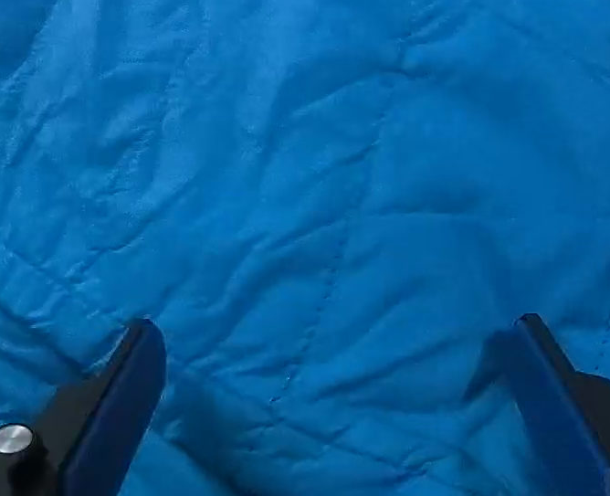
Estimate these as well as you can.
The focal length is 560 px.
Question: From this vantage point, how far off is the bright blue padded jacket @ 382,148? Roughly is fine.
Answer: 5 in

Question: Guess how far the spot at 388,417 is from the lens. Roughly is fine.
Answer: 5 in

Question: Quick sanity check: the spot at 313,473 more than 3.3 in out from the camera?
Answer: Yes

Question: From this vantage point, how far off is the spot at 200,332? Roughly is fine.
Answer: 5 in

